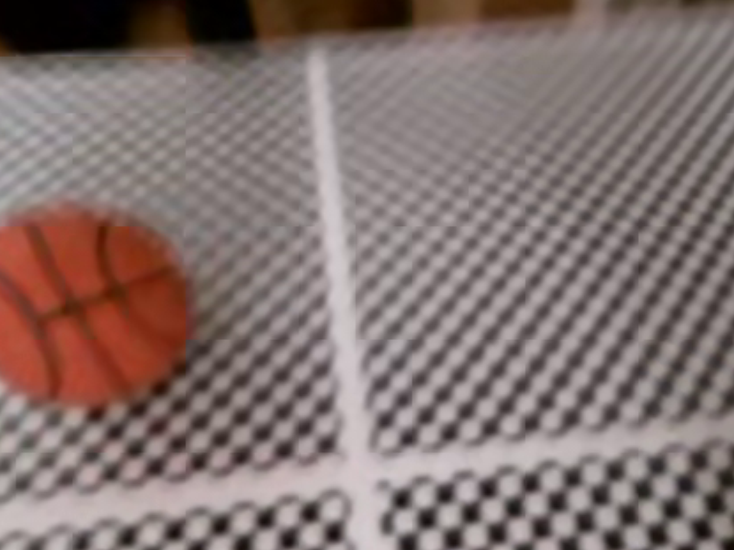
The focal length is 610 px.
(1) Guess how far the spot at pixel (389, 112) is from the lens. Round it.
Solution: about 25 centimeters
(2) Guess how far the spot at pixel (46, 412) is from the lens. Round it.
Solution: about 19 centimeters
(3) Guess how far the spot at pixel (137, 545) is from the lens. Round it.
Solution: about 17 centimeters
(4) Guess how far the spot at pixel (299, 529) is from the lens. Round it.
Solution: about 17 centimeters
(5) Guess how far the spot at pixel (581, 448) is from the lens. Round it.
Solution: about 18 centimeters
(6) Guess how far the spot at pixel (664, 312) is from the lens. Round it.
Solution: about 20 centimeters
